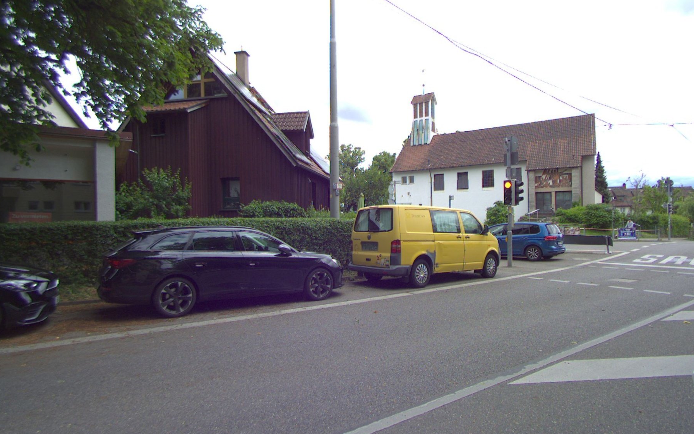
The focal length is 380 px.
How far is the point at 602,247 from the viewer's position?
794 inches

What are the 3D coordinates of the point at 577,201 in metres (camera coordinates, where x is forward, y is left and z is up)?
(42.78, -25.61, 1.65)

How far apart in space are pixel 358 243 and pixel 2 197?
575 inches

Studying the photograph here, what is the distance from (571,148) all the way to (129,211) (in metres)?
46.5

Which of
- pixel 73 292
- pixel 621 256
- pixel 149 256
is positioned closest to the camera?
pixel 149 256

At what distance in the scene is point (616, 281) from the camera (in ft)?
31.7

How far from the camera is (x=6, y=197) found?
14681 millimetres

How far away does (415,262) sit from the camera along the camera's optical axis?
9076 millimetres

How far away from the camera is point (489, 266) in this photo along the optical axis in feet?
36.4

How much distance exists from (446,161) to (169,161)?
42573 mm

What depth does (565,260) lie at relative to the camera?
14.7m

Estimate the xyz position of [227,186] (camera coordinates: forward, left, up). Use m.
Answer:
(18.49, 5.85, 1.45)

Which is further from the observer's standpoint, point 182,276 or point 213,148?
point 213,148

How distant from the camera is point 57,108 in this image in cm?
2235

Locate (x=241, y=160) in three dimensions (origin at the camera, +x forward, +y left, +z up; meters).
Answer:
(16.35, 4.54, 2.32)

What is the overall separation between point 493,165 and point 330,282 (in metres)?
46.6

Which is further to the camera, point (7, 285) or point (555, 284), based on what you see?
point (555, 284)

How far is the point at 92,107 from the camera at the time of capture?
7.38 meters

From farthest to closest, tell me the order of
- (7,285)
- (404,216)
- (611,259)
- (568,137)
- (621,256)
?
1. (568,137)
2. (621,256)
3. (611,259)
4. (404,216)
5. (7,285)

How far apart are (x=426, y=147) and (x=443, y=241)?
49096 millimetres

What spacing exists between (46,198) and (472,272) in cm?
1669

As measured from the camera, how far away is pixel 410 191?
55306 millimetres

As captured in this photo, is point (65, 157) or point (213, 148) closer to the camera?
point (65, 157)
